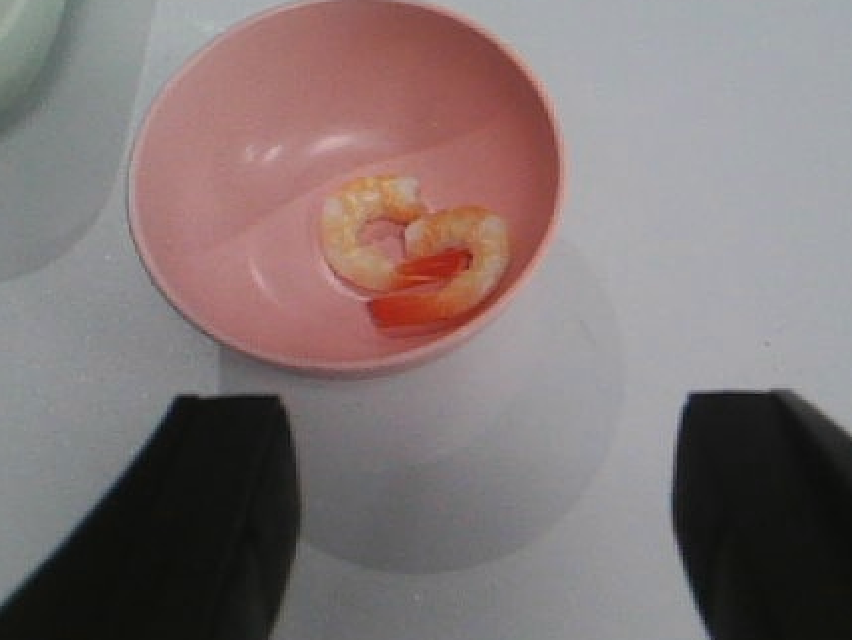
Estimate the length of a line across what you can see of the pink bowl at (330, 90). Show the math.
True size ≈ 13.3 cm
Edge pixels: (130, 184), (563, 184)
Apparent size = 563 − 130 = 433 px
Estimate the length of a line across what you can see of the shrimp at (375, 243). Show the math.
True size ≈ 4.3 cm
Edge pixels: (366, 177), (382, 291)
Apparent size = √((382 − 366)² + (291 − 177)²) = 115 px
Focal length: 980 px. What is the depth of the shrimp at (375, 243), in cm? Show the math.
Depth = focal length × true size ÷ apparent size = 980 × 4.3 ÷ 115 = 36.6 cm
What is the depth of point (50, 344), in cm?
33.8
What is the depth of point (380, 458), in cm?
32.1
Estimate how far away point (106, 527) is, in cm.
8.9
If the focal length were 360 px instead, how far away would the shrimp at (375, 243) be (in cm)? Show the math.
Depth = focal length × true size ÷ apparent size = 360 × 4.3 ÷ 115 = 13.5 cm
